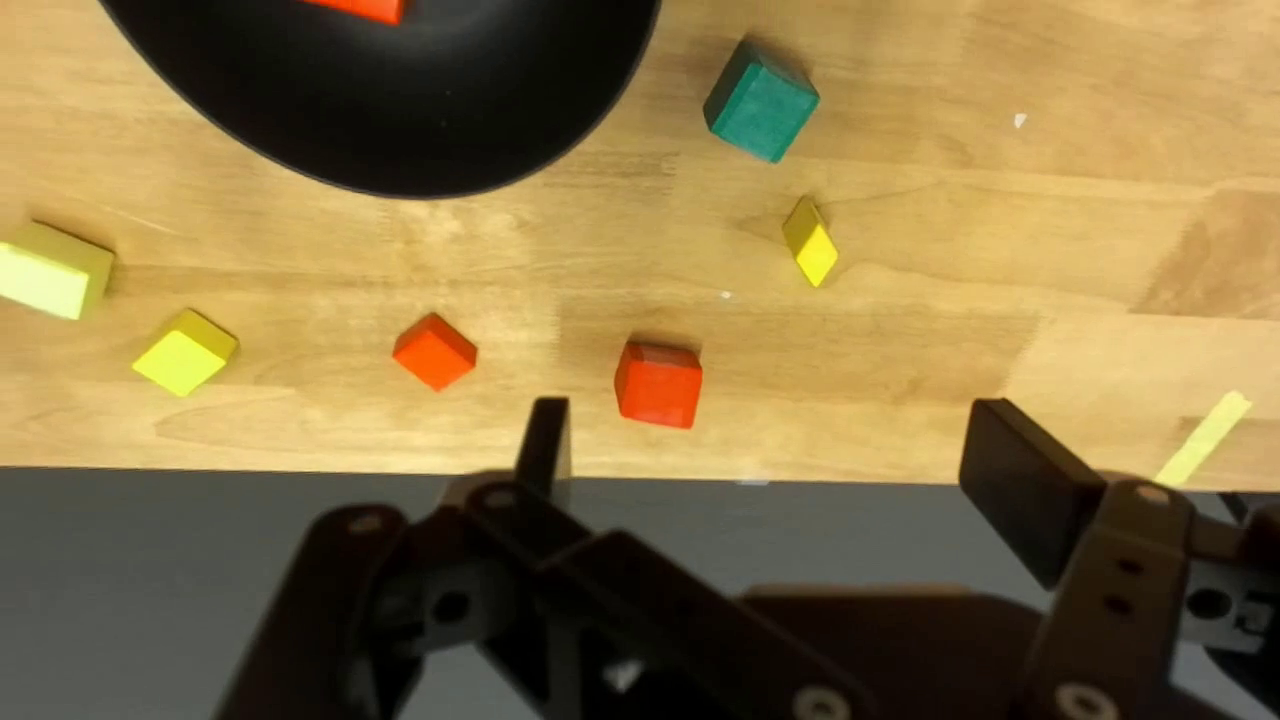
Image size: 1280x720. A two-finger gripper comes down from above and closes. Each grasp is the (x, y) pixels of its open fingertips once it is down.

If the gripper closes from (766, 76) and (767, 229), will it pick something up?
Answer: No

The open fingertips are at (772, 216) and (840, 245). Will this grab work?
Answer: Yes

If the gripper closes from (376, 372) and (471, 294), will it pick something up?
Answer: Yes

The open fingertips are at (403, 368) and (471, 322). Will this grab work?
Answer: Yes

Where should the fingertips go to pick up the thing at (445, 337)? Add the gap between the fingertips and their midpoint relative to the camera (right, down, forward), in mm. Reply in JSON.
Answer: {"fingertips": [[404, 377], [472, 314]], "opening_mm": 59, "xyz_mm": [-109, -9, 387]}

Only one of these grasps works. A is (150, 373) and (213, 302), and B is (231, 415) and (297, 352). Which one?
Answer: A

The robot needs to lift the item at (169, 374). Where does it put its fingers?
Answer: [[142, 314], [235, 373]]

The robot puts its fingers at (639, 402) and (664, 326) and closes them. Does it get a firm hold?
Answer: Yes

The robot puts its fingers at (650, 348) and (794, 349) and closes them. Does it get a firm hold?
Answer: No

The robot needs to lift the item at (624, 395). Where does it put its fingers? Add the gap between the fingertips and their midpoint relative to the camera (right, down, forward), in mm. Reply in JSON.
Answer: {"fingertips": [[608, 356], [706, 377]], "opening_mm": 57, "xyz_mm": [8, 2, 400]}

